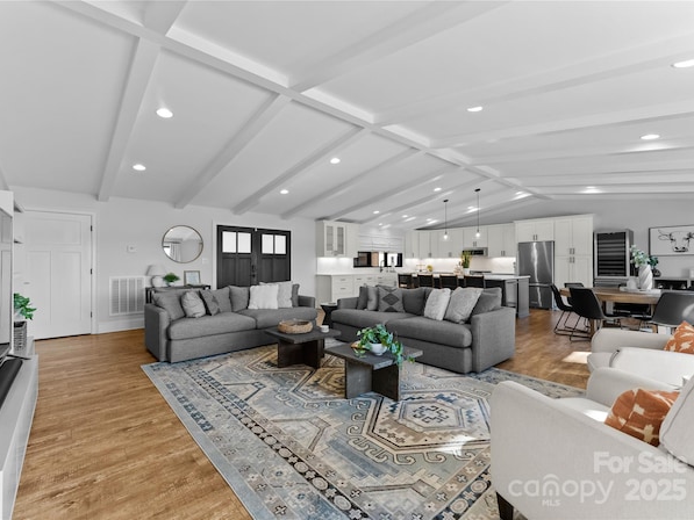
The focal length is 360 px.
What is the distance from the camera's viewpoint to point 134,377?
357 centimetres

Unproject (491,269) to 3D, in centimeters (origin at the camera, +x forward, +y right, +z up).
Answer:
(997, 398, -27)

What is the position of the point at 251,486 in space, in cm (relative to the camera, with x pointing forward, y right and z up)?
(186, -50, -118)

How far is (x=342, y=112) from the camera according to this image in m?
3.82

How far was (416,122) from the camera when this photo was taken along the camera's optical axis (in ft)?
14.4

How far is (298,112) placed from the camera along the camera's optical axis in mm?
3859

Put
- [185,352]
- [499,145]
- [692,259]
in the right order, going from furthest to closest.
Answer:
[692,259] > [499,145] > [185,352]

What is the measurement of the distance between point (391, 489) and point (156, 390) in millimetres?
2391

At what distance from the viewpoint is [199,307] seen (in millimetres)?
4500

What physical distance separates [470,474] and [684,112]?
3.77 metres

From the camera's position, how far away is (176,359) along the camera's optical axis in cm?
401

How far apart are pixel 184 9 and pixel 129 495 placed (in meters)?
2.98

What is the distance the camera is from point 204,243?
695cm

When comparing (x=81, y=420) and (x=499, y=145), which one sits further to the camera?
(x=499, y=145)

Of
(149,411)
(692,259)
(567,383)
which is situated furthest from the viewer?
(692,259)

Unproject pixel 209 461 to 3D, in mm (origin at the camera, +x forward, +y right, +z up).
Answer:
(2096, -809, -1187)

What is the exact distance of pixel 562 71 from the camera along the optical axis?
114 inches

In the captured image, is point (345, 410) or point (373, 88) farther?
point (373, 88)

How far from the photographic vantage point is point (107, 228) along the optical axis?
5.87m

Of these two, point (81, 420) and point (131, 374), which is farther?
point (131, 374)

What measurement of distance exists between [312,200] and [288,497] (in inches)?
233

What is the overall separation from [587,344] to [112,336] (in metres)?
7.06

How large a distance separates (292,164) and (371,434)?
13.2 ft
